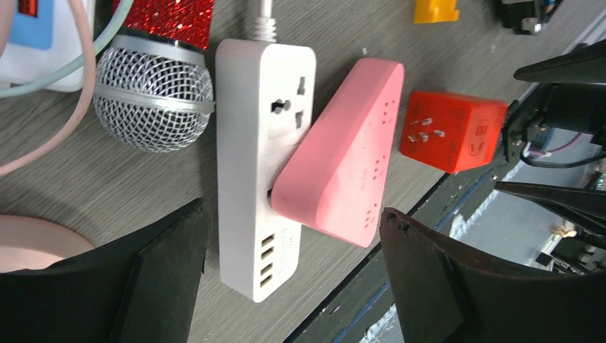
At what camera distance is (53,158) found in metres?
0.150

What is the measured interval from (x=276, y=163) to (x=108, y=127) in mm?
82

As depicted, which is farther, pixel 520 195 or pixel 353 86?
pixel 520 195

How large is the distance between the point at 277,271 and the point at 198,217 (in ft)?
0.325

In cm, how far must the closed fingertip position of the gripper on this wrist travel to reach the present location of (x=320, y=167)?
3.3

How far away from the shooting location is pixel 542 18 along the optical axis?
0.281 meters

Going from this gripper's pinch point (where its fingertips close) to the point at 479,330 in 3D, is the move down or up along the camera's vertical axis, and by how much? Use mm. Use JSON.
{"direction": "down", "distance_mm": 17}

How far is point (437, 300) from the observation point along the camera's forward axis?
0.088m

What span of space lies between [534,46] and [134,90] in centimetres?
45.1

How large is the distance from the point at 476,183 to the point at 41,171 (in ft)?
1.468

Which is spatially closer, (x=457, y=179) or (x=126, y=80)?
(x=126, y=80)

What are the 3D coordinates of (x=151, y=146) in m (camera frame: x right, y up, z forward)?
(-0.068, 0.012, 0.139)

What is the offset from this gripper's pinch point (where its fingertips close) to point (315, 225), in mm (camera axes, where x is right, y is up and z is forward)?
(10, -11, 19)

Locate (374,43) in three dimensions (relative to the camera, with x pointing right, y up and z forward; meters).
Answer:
(0.055, 0.098, 0.236)

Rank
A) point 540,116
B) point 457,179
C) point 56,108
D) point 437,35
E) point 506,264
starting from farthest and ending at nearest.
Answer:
1. point 540,116
2. point 457,179
3. point 437,35
4. point 56,108
5. point 506,264

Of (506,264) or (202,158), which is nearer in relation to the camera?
(506,264)

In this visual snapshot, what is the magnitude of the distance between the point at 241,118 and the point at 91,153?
3.16 inches

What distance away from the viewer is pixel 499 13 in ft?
0.990

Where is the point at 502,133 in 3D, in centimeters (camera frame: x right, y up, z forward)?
(26.3, 5.0, 40.4)

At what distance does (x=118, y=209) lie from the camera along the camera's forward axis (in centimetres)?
17.5

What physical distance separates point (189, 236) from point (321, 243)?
0.595ft

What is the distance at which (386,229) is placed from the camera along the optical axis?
5.41 inches

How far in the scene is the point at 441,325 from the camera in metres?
0.086

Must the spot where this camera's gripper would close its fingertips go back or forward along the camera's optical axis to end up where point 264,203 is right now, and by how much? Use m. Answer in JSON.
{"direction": "forward", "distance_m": 0.027}

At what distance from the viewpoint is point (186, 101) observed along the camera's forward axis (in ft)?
0.422

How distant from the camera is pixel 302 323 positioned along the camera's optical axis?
0.314 metres

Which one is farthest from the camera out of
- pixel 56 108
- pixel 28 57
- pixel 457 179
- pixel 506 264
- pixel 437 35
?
pixel 457 179
